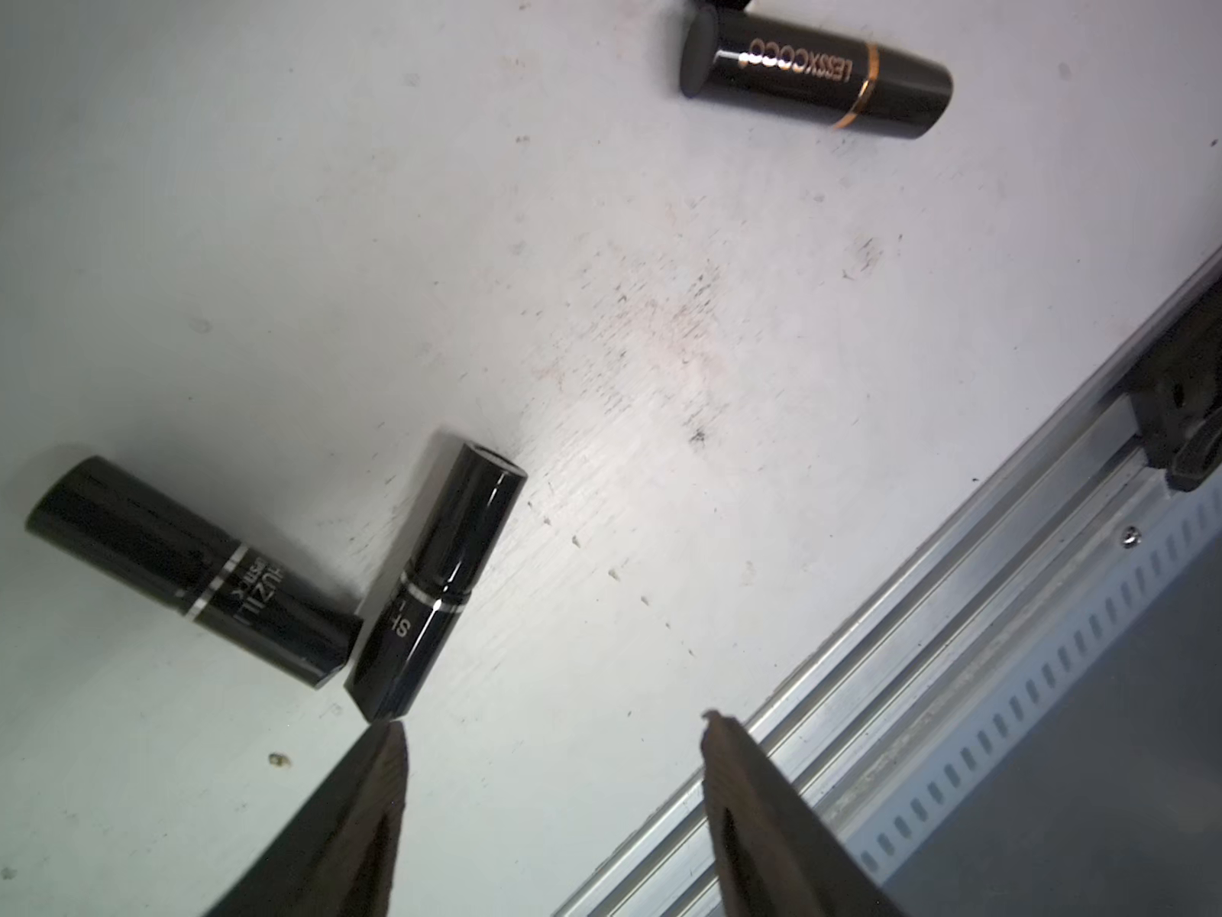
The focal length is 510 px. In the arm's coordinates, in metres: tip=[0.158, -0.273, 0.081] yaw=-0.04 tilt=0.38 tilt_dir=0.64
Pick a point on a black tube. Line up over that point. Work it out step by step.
Black tube: at (437, 592)
Where the gripper would land: (490, 568)
Offset right in the picture ≈ -0.017 m
Offset up in the picture ≈ 0.005 m (as if seen from straight overhead; perspective puts the point's pixel below the landing spot)
Picture right, in the arm's axes = (cos(yaw), sin(yaw)) = (cos(-0.04), sin(-0.04)) = (0.999, -0.040)
Picture up, in the arm's axes = (-sin(yaw), cos(yaw)) = (0.040, 0.999)
Move = offset right × picture right + offset up × picture up = -0.017 × (0.999, -0.040) + 0.005 × (0.040, 0.999) = (-0.017, 0.006) m
Target = tip + move = (0.158, -0.273) + (-0.017, 0.006) = (0.141, -0.267) m
Distance to move = √((-0.017)² + 0.006²) = 0.018 m
Lined up to begin with (within 0.02 m)? 0.018 < 0.02, so yes
